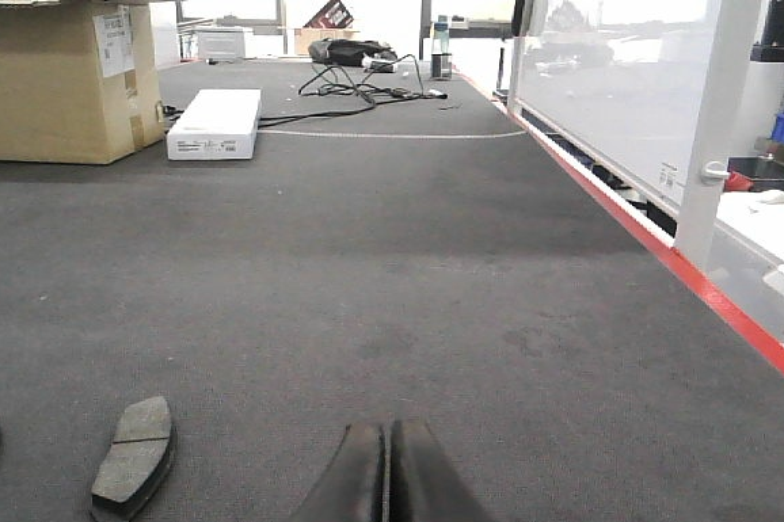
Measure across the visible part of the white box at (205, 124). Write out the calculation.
Physical size ≈ 14.3 cm
Endpoints: (175, 124), (257, 124)
Apparent size = 257 - 175 = 82 px
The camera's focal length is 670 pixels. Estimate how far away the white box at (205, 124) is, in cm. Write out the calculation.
Distance = focal length * physical size / apparent size = 670 * 14.3 / 82 = 116.8 cm
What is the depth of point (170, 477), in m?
0.391
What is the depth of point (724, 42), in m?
0.692
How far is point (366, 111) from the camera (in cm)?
171.3
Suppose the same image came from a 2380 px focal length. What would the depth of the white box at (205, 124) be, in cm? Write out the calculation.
Distance = focal length * physical size / apparent size = 2380 * 14.3 / 82 = 415.0 cm
